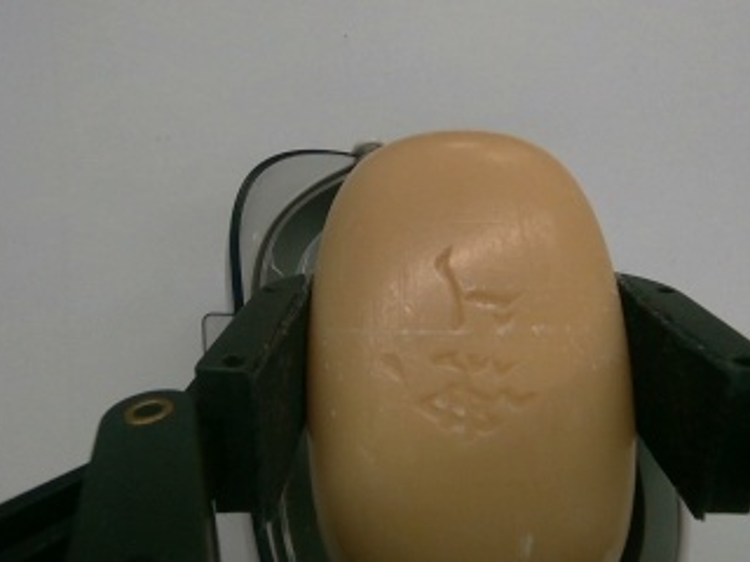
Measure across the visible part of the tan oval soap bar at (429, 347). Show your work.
Real size ≈ 5.2 cm
Edge pixels: (310, 347), (624, 347)
Apparent size = 624 − 310 = 314 px
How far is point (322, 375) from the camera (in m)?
0.083
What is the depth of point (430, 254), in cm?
8.4
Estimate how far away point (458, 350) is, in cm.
7.9
